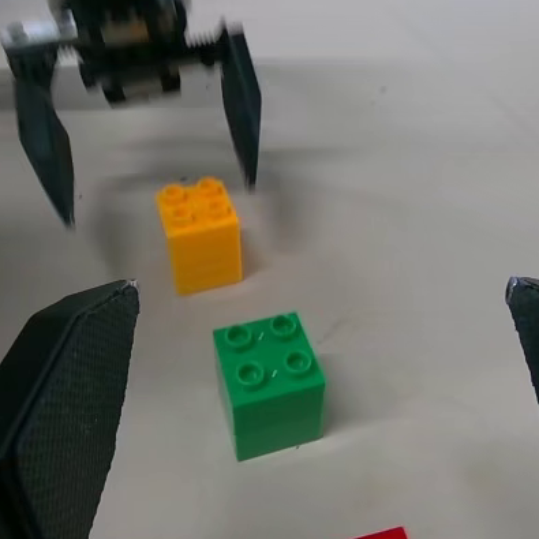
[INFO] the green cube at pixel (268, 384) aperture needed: 33 millimetres.
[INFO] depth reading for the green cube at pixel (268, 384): 168 millimetres.
